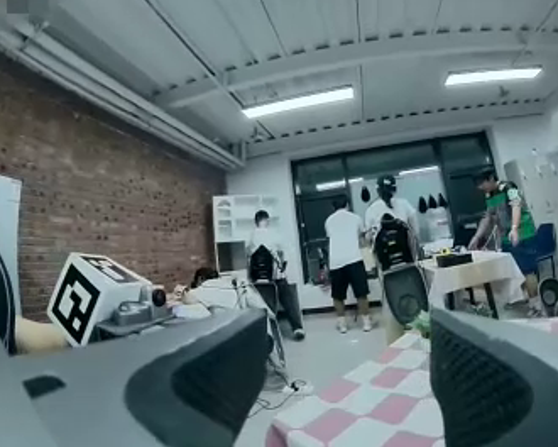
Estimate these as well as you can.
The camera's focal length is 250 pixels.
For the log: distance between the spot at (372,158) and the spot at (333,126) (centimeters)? 88.3 cm.
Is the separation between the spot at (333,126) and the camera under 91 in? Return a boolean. False
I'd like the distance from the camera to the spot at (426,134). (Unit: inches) 137.9 in.
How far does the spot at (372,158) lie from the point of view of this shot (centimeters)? 403.4 cm.
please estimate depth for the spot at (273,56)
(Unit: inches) 86.5 in.
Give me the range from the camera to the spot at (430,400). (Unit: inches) 14.1 in.
